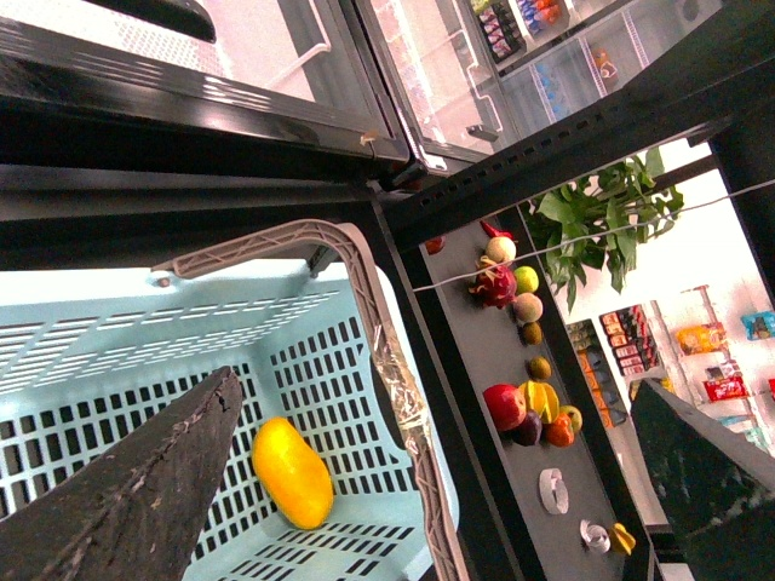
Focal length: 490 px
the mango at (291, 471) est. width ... 66 mm.
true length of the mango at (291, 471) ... 121 mm.
